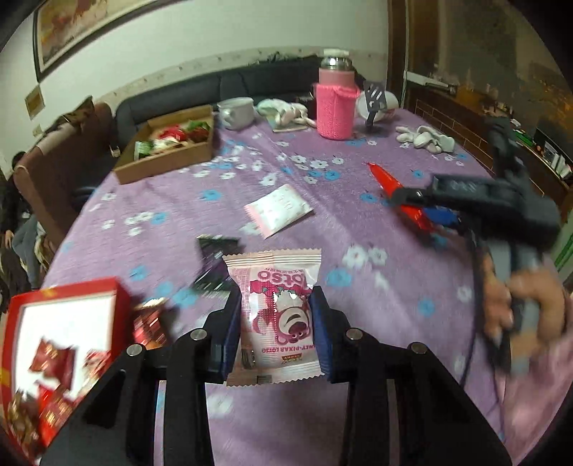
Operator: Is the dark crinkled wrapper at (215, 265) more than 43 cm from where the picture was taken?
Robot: no
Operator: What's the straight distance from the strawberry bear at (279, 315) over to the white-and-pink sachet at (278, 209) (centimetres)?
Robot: That's roughly 16.0 cm.
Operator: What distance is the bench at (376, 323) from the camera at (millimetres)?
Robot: 162 mm or so.
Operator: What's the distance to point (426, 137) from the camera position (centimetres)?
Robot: Maybe 34.8 cm.
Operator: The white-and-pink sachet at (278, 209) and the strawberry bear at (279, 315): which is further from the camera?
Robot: The white-and-pink sachet is farther.
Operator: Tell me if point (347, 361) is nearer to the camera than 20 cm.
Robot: yes
